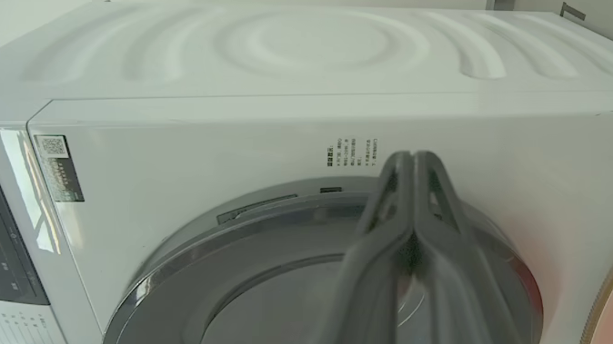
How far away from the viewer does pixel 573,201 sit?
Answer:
42.4 centimetres
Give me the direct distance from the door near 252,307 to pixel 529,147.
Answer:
33.5 centimetres
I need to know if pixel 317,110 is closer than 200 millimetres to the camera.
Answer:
No
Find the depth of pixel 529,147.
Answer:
39.9 centimetres
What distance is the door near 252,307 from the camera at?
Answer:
50.4 centimetres
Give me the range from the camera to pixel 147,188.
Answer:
44.9 centimetres
